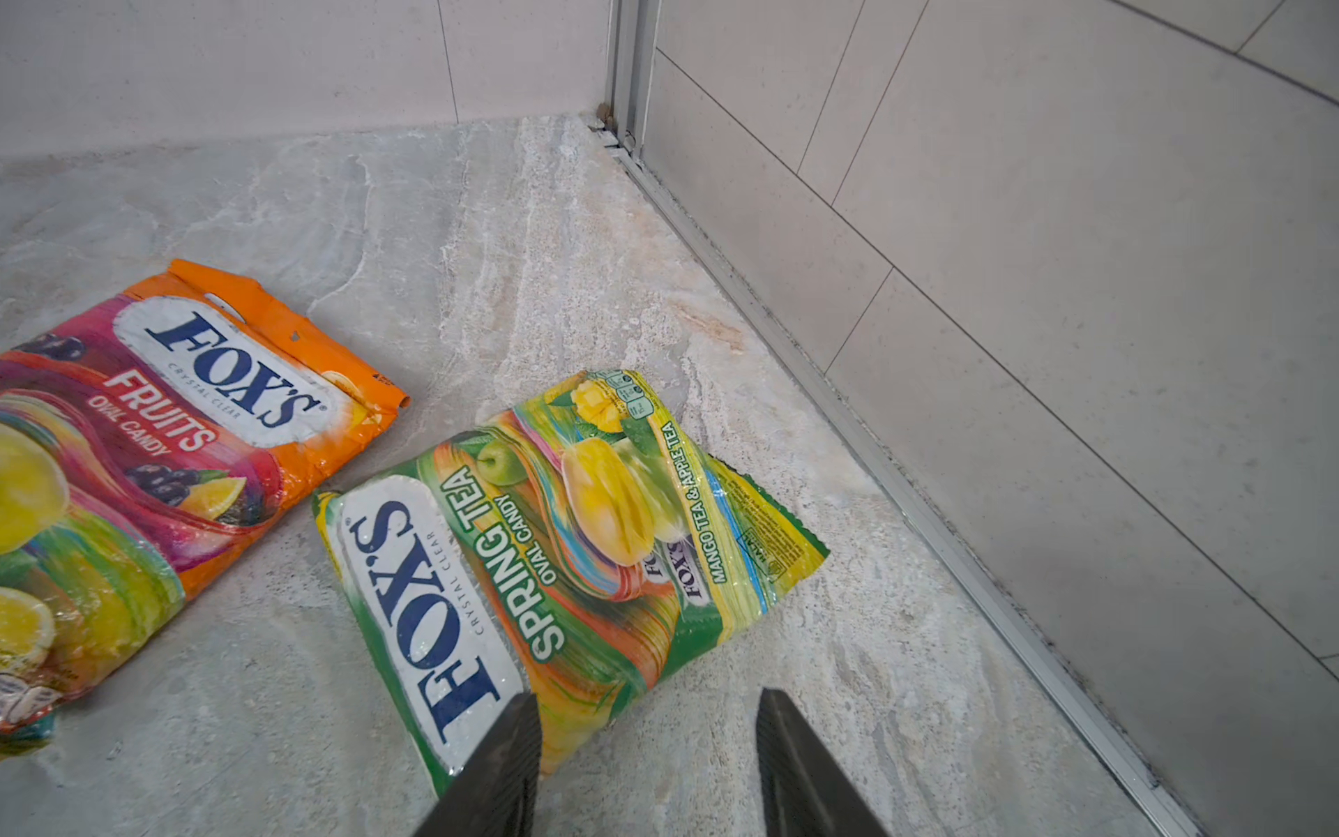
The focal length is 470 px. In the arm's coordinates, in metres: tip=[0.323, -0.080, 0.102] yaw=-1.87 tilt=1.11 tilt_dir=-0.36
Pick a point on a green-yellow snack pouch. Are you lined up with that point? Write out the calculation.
Green-yellow snack pouch: pixel (551, 559)
Where the gripper would land, going straight down: (609, 766)
Offset right in the picture ≈ -0.026 m
Offset up in the picture ≈ 0.056 m
Picture right, in the arm's axes = (cos(yaw), sin(yaw)) = (cos(-1.87), sin(-1.87)) = (-0.295, -0.956)
Picture up, in the arm's axes = (-sin(yaw), cos(yaw)) = (0.956, -0.295)
Move = offset right × picture right + offset up × picture up = -0.026 × (-0.295, -0.956) + 0.056 × (0.956, -0.295) = (0.061, 0.008) m
New position = tip + move = (0.323, -0.080) + (0.061, 0.008) = (0.384, -0.072) m
Distance to move = √(0.061² + 0.008²) = 0.062 m
Lined up (within 0.02 m)? 0.062 ≥ 0.02, so no
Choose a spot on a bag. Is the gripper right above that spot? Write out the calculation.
Bag: pixel (183, 408)
Where the gripper would land, going straight down: (609, 766)
Offset right in the picture ≈ -0.182 m
Offset up in the picture ≈ 0.114 m
Picture right, in the arm's axes = (cos(yaw), sin(yaw)) = (cos(-1.87), sin(-1.87)) = (-0.295, -0.956)
Picture up, in the arm's axes = (-sin(yaw), cos(yaw)) = (0.956, -0.295)
Move = offset right × picture right + offset up × picture up = -0.182 × (-0.295, -0.956) + 0.114 × (0.956, -0.295) = (0.163, 0.140) m
New position = tip + move = (0.323, -0.080) + (0.163, 0.140) = (0.486, 0.060) m
Distance to move = √(0.163² + 0.140²) = 0.215 m
Lined up (within 0.02 m)? 0.215 ≥ 0.02, so no
